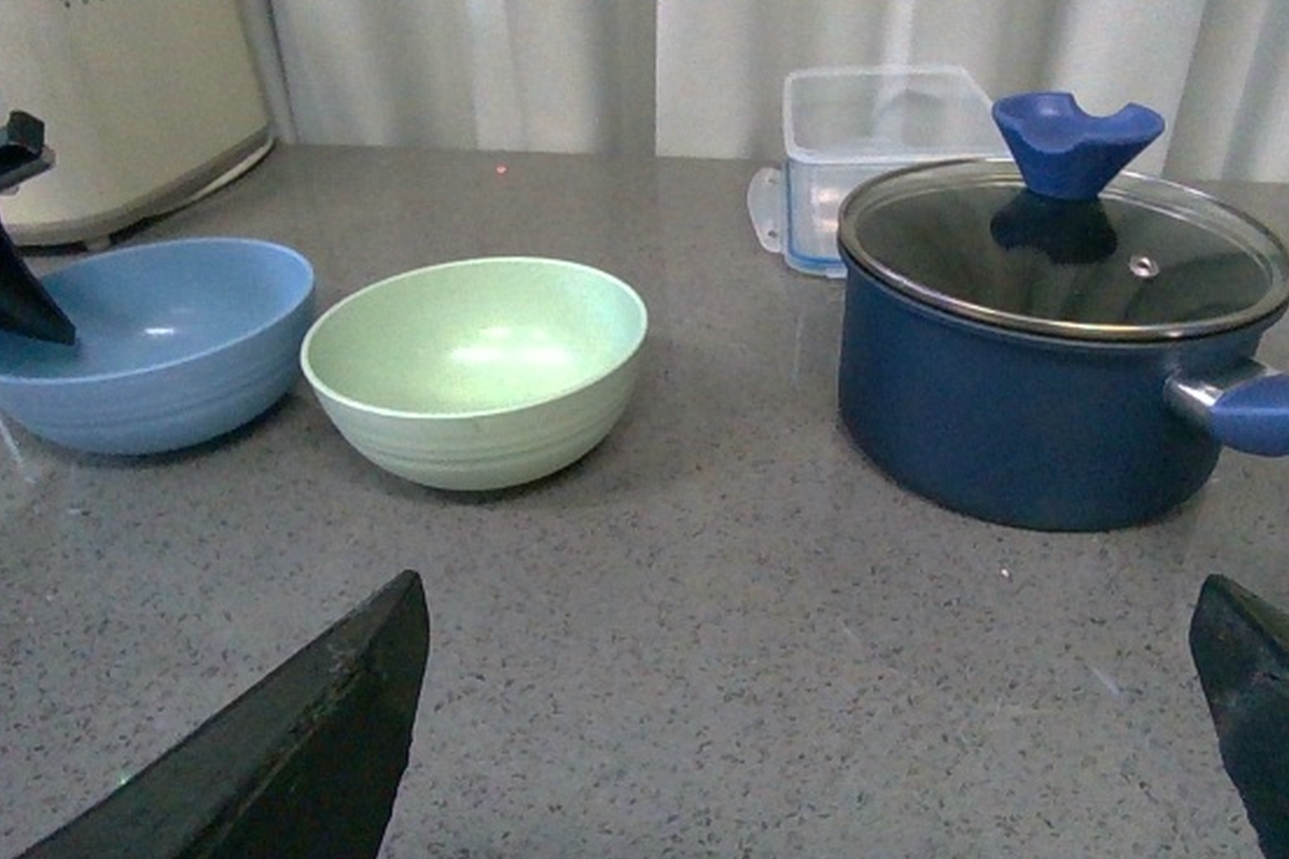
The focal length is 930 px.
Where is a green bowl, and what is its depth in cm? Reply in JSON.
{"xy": [475, 367], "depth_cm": 41.7}
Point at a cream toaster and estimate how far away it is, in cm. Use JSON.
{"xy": [108, 64], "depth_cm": 55.5}
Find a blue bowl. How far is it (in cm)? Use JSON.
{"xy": [143, 344], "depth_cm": 42.9}
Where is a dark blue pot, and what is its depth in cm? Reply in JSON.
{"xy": [1054, 367], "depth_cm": 29.9}
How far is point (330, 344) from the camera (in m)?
0.365
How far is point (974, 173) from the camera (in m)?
0.408
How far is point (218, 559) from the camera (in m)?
0.330
